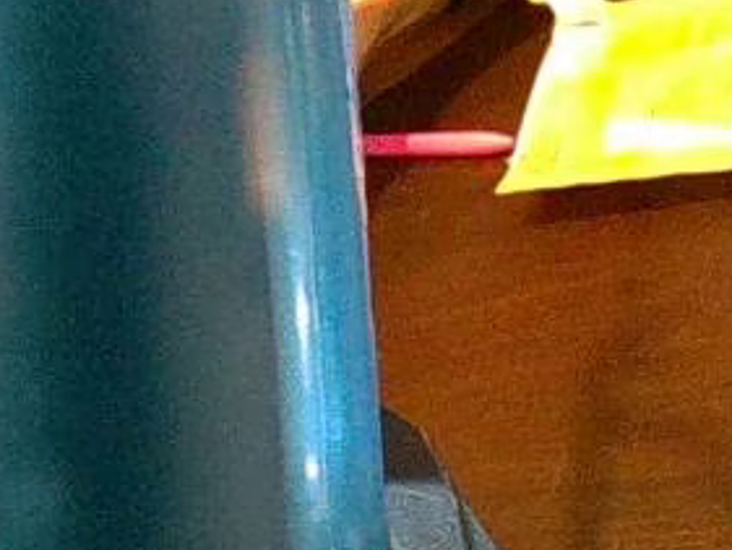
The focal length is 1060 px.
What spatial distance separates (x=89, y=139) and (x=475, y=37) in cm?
45.1

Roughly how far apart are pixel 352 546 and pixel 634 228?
27.7 centimetres

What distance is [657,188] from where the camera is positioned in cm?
34.2

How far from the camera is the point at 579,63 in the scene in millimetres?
396

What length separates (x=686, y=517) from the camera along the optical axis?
244mm

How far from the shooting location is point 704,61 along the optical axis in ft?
1.194

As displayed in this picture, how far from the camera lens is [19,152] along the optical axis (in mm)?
64

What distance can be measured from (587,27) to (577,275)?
0.126 meters

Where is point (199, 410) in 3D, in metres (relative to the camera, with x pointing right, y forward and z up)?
(-0.011, 0.068, -0.009)

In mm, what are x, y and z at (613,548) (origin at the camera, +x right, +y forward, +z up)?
(53, 246, -61)

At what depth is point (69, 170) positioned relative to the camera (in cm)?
6.5

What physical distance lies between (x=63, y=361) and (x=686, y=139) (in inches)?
11.82

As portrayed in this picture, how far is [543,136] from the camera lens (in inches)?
14.79

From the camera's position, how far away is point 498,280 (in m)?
0.346

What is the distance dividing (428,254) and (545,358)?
3.29 inches

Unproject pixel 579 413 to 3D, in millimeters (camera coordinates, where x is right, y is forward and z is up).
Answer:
(53, 284, -35)

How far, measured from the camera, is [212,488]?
6.8cm

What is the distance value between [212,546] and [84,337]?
0.60 inches
